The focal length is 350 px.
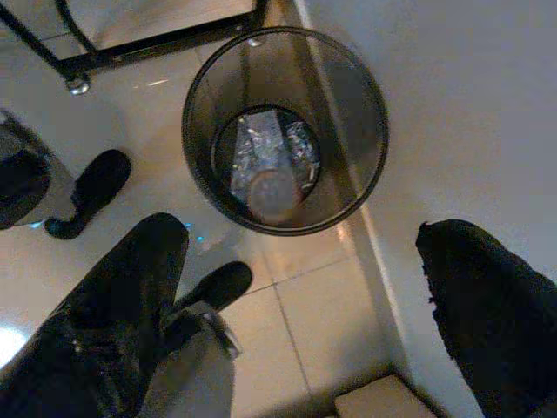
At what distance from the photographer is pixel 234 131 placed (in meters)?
0.603

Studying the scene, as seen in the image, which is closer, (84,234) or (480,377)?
(480,377)

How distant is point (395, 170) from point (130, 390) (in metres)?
0.432

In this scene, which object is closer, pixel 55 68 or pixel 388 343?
pixel 55 68

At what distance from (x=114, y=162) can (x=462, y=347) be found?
0.606 meters

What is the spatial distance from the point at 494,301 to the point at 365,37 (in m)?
0.423

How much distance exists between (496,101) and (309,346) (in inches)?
20.72

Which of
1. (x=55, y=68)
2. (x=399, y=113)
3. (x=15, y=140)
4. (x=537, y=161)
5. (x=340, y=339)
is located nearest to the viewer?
(x=537, y=161)

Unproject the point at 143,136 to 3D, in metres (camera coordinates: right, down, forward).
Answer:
(-0.233, -0.119, 0.606)

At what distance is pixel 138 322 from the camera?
0.068 metres

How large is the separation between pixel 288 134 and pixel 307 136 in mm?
33

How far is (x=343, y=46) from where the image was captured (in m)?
0.459

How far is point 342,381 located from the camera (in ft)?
2.176

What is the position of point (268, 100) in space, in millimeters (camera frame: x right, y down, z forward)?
(-18, -181, 612)

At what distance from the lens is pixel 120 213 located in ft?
1.987

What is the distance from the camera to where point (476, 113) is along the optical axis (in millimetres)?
296

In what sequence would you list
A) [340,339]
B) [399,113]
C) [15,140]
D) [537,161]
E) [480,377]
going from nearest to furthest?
[480,377] → [537,161] → [15,140] → [399,113] → [340,339]

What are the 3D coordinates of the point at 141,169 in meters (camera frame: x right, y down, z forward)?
(-0.237, -0.062, 0.610)

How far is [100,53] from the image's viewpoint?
21.76 inches

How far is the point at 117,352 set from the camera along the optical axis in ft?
0.202

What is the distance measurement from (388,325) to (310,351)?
0.151 metres

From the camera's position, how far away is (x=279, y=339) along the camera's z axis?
65.3cm

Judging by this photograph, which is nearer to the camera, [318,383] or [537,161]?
[537,161]
